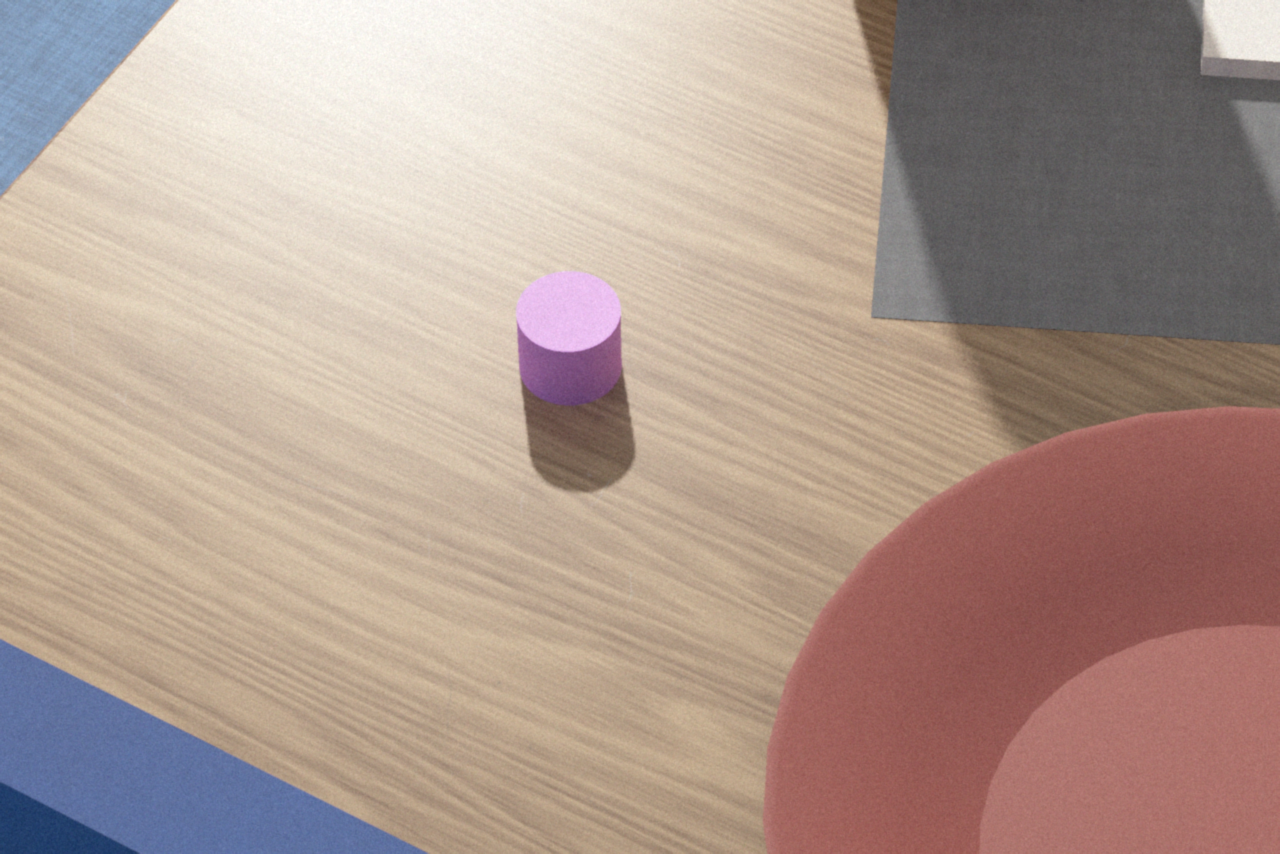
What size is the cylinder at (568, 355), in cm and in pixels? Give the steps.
Real span ≈ 3.1 cm
Endpoints: (567, 271), (570, 404)
Span in the image = √((570 − 567)² + (404 − 271)²) = 133 px
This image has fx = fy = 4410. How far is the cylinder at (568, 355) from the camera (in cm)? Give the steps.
Depth = focal length × real span / span in the image = 4410 × 3.1 / 133 = 102.8 cm
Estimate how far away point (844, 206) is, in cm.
108.4
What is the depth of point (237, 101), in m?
1.108
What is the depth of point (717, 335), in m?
1.059
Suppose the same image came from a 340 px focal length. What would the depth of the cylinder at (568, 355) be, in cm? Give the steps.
Depth = focal length × real span / span in the image = 340 × 3.1 / 133 = 7.9 cm
